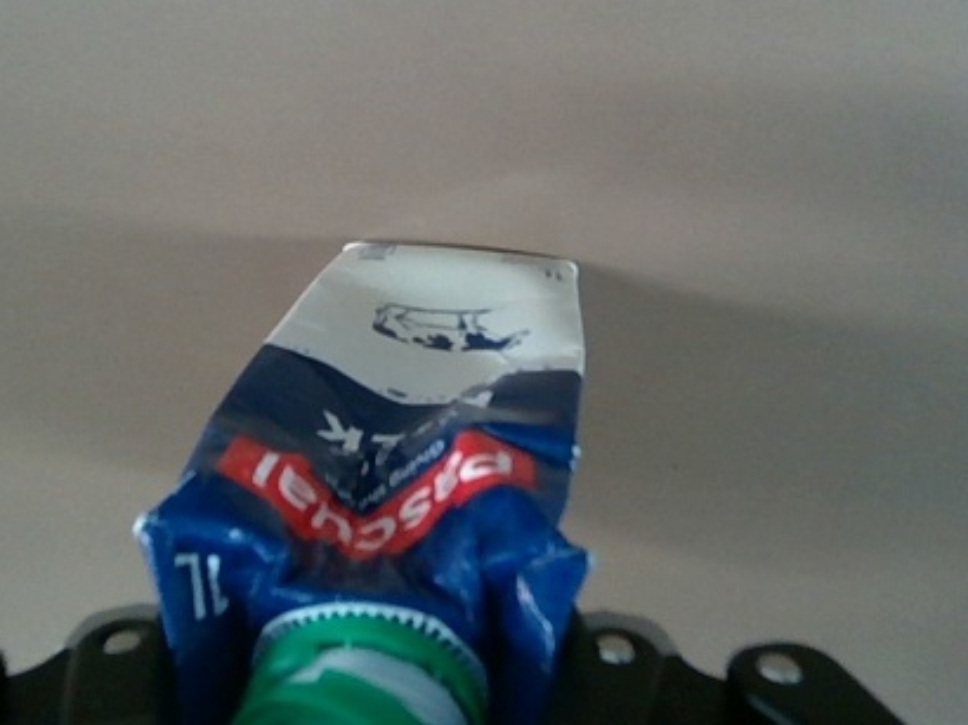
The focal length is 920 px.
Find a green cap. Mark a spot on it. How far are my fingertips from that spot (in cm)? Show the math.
Where the fingertips would meet: at (387, 570), depth ≈ 16.4 cm
Green cap: at (364, 695), depth ≈ 12.7 cm
Ahead = object depth − fingertip depth = 12.7 − 16.4 = -3.7 cm
Right of the fingertips ≈ -0.1 cm
Down from the fingertips ≈ 0.4 cm
Straight-line distance = √(ahead² + right² + down²) = √((-3.7)² + (-0.1)² + 0.4²) = 3.7 cm
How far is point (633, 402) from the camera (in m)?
0.305
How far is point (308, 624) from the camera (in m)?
0.136
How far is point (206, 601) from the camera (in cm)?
14.0
